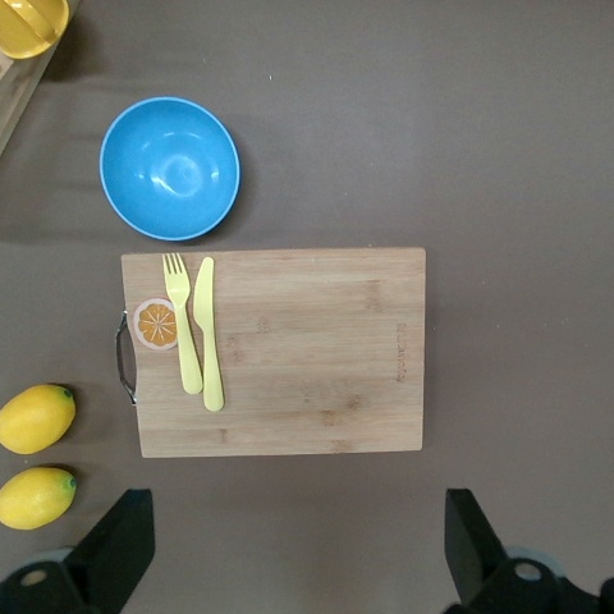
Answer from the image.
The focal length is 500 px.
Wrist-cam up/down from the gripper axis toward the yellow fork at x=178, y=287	Up
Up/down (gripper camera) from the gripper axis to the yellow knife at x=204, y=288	Up
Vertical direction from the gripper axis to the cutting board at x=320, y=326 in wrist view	Up
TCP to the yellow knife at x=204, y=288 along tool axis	384 mm
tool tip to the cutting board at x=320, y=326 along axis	395 mm
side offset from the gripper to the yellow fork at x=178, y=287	Left: 157 mm
